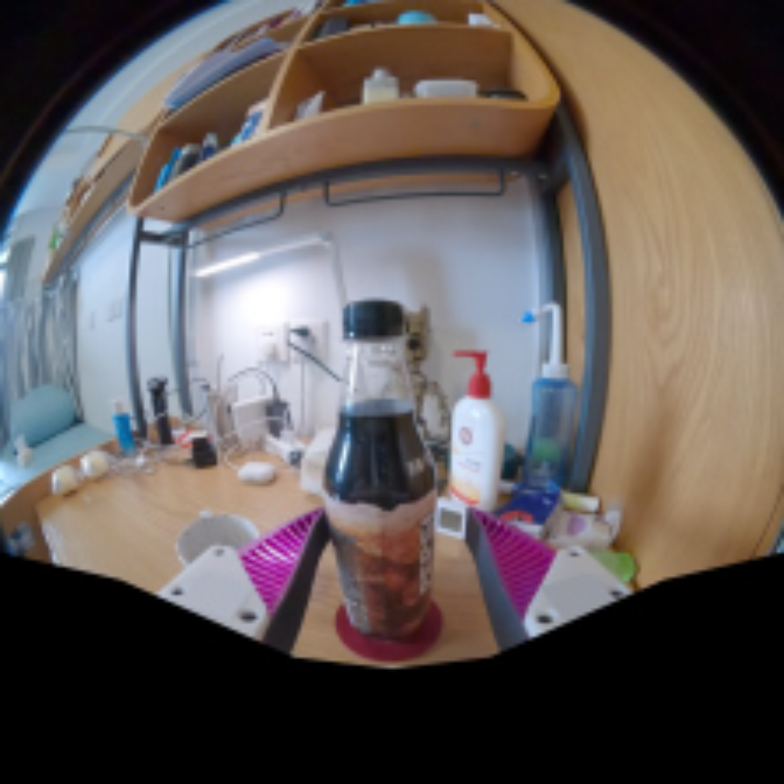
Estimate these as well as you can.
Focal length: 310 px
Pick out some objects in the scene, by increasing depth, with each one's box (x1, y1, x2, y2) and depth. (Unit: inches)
- red round coaster: [336, 602, 441, 662]; 6.8 in
- white lotion pump bottle: [448, 350, 504, 511]; 13.3 in
- blue packet: [494, 483, 560, 525]; 13.3 in
- small blue bottle: [522, 304, 578, 486]; 15.3 in
- white computer mouse: [238, 462, 276, 483]; 17.2 in
- black small box: [192, 438, 217, 469]; 18.5 in
- white power adapter: [231, 396, 273, 448]; 21.6 in

